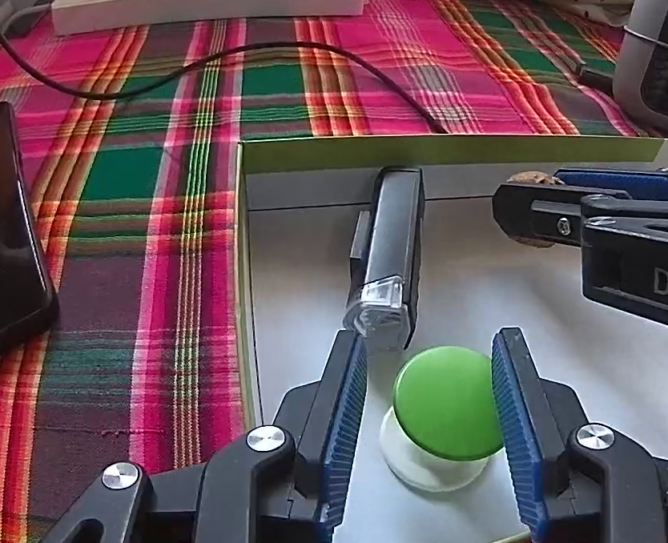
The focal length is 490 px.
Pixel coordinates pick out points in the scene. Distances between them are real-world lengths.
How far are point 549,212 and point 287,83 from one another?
0.185 meters

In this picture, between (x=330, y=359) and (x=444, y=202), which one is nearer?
(x=330, y=359)

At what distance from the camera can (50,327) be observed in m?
0.164

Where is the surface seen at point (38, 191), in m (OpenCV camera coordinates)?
(-0.144, -0.033, 0.204)

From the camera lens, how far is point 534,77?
0.304 m

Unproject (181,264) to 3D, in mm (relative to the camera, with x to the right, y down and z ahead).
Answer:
(-59, -2, 186)

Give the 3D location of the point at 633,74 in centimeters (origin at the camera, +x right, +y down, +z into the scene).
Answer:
(18.8, -12.4, 25.3)

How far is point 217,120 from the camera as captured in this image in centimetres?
24.4

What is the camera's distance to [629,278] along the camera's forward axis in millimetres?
90

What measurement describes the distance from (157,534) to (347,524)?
7.0 cm

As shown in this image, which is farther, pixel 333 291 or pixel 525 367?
pixel 333 291

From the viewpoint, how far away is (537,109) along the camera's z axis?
27.4cm

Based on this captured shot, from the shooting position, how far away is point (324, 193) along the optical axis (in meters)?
0.198

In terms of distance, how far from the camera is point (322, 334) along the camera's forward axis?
16.7 centimetres

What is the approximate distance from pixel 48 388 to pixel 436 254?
156mm

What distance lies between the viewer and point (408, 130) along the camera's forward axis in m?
0.246

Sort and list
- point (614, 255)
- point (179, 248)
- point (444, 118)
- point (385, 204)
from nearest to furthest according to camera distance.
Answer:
1. point (614, 255)
2. point (385, 204)
3. point (179, 248)
4. point (444, 118)

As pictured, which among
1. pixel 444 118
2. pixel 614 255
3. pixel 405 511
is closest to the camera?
pixel 614 255

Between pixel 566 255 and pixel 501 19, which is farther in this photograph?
pixel 501 19

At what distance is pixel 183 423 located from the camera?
0.478 ft

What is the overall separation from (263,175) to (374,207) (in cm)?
4.7

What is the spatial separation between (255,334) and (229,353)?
1.1cm

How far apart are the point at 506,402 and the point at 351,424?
0.032 metres
